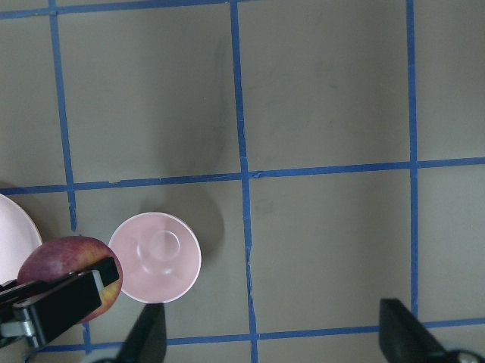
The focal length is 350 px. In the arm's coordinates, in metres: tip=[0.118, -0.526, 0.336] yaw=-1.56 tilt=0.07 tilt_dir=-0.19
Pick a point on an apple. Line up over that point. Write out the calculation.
Apple: at (57, 257)
Where the gripper would land: (251, 214)
Error right in the image ~ -0.160 m
Error up in the image ~ -0.003 m
Image right, in the arm's axes = (cos(yaw), sin(yaw)) = (cos(-1.56), sin(-1.56)) = (0.011, -1.000)
Image up, in the arm's axes = (-sin(yaw), cos(yaw)) = (1.000, 0.011)
Move = error right * image right + error up * image up = -0.160 * (0.011, -1.000) + (-0.003) * (1.000, 0.011) = (-0.005, 0.160) m
New position = tip + move = (0.118, -0.526) + (-0.005, 0.160) = (0.113, -0.366) m
Distance to move = sqrt((-0.005)**2 + 0.160**2) = 0.160 m
Lined up already (within 0.02 m)? 0.160 >= 0.02, so no
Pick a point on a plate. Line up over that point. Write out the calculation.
Plate: at (155, 247)
Where the gripper would land: (251, 214)
Error right in the image ~ -0.136 m
Error up in the image ~ -0.045 m
Image right, in the arm's axes = (cos(yaw), sin(yaw)) = (cos(-1.56), sin(-1.56)) = (0.011, -1.000)
Image up, in the arm's axes = (-sin(yaw), cos(yaw)) = (1.000, 0.011)
Move = error right * image right + error up * image up = -0.136 * (0.011, -1.000) + (-0.045) * (1.000, 0.011) = (-0.046, 0.136) m
New position = tip + move = (0.118, -0.526) + (-0.046, 0.136) = (0.072, -0.390) m
Distance to move = sqrt((-0.046)**2 + 0.136**2) = 0.144 m
Lined up already (within 0.02 m)? 0.144 >= 0.02, so no
